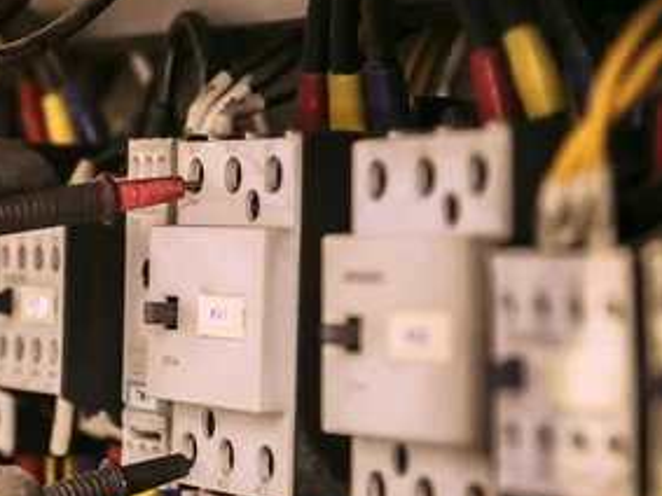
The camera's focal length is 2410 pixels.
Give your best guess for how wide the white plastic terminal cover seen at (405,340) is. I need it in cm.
4.2 centimetres.

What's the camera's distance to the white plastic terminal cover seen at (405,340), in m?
0.633 metres.

